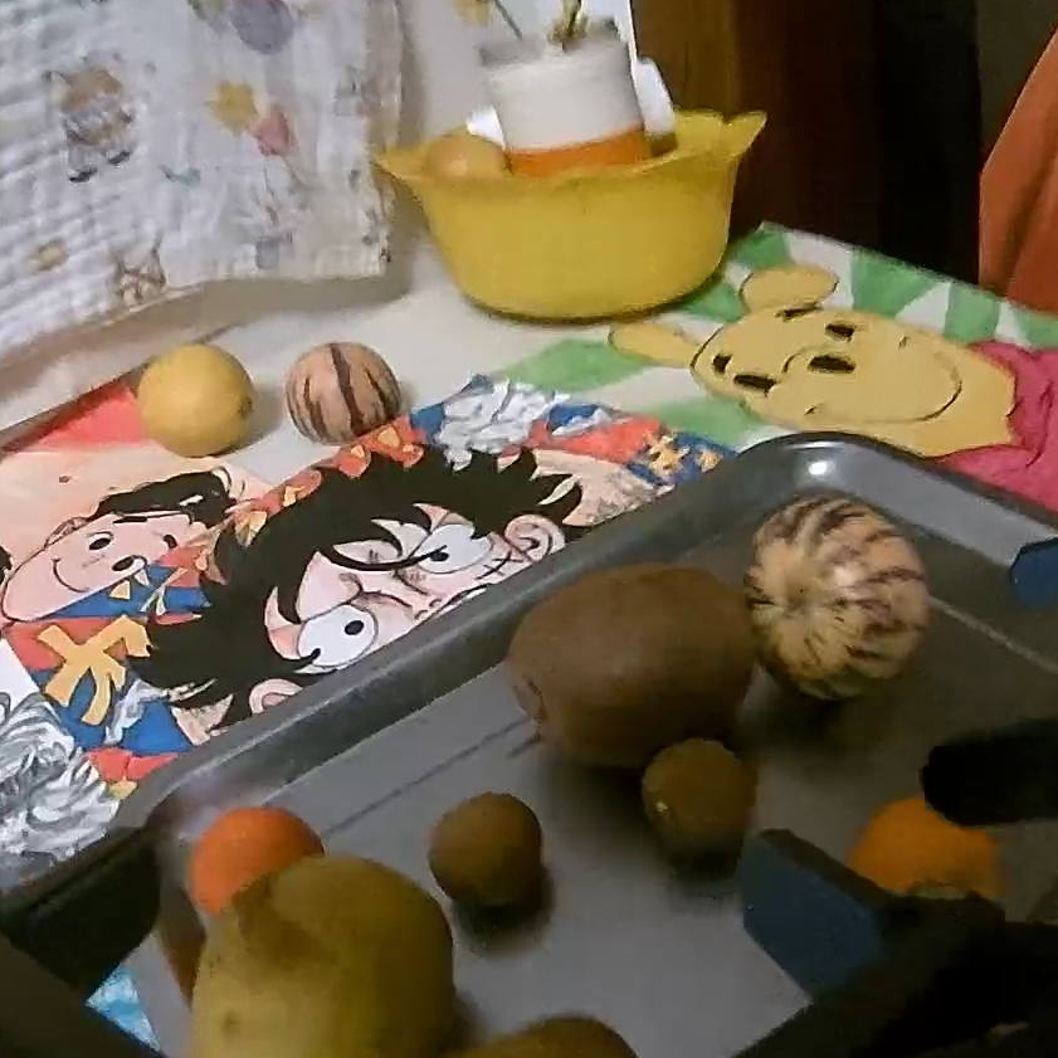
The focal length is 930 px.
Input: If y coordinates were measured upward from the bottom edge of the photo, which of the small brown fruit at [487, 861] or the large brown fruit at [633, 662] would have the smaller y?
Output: the small brown fruit
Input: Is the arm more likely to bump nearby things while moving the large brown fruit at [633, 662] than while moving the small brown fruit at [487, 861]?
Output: yes
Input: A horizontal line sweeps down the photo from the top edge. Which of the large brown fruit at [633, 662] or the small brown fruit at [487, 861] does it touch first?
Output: the large brown fruit
